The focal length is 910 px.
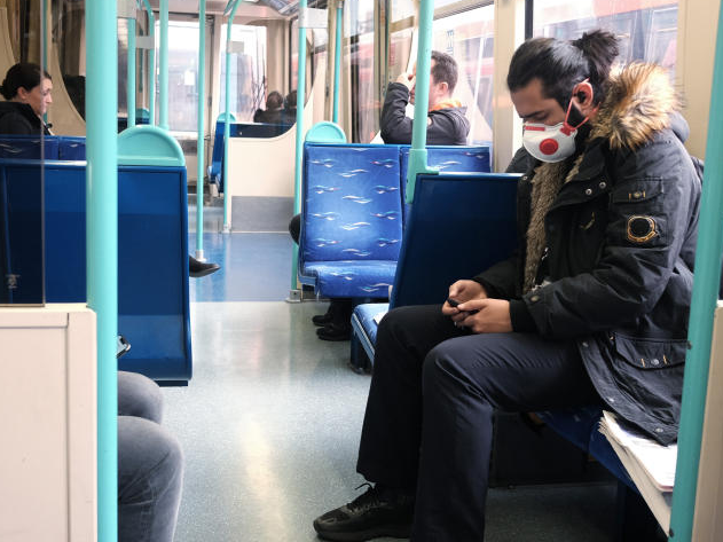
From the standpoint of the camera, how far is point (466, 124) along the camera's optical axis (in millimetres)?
4960

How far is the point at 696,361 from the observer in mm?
1535

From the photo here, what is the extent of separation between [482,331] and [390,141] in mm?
3014

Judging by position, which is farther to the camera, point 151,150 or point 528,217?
point 151,150

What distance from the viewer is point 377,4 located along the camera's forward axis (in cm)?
754

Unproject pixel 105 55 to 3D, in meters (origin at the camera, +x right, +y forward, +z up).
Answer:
(-0.36, 1.27, 0.30)

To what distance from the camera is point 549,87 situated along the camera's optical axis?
2233 mm

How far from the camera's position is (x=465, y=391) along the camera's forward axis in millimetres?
2041

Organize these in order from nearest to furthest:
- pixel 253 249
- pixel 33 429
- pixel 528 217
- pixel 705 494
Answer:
pixel 33 429 → pixel 705 494 → pixel 528 217 → pixel 253 249

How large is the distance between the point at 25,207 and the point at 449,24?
542 centimetres

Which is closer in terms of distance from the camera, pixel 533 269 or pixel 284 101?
pixel 533 269

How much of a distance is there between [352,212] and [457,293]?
2.27 meters

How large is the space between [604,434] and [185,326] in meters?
1.25

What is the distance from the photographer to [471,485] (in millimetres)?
2013

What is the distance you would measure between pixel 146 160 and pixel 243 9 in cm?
1031

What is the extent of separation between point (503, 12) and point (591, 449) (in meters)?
3.63

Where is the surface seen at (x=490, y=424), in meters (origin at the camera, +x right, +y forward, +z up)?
(0.29, 2.03, -0.34)

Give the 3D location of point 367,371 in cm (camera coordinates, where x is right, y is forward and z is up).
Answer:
(2, 406, -45)

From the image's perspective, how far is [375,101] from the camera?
7.97 m

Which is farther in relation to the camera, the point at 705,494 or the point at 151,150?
the point at 151,150

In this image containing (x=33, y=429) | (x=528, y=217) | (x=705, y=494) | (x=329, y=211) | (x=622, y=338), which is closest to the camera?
(x=33, y=429)

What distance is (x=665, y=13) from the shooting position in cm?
388

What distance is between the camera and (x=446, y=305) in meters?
2.38
